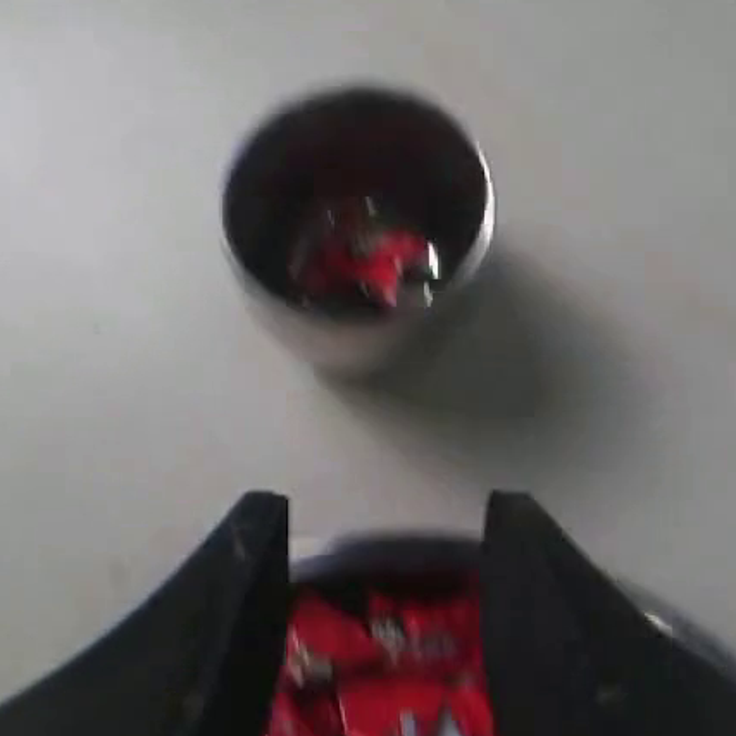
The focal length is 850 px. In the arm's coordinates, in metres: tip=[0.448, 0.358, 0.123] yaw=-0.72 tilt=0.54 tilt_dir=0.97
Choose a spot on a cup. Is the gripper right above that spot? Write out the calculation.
Cup: pixel (368, 145)
Where the gripper would land: (414, 516)
Error right in the image ≈ -0.012 m
Error up in the image ≈ 0.099 m
Image right, in the arm's axes = (cos(yaw), sin(yaw)) = (cos(-0.72), sin(-0.72)) = (0.752, -0.659)
Image up, in the arm's axes = (-sin(yaw), cos(yaw)) = (0.659, 0.752)
Move = error right · image right + error up · image up = -0.012 · (0.752, -0.659) + 0.099 · (0.659, 0.752) = (0.056, 0.082) m
Target = tip + move = (0.448, 0.358) + (0.056, 0.082) = (0.504, 0.440) m
Length of the move = √(0.056² + 0.082²) = 0.099 m
Lined up (within 0.02 m)? 0.099 ≥ 0.02, so no
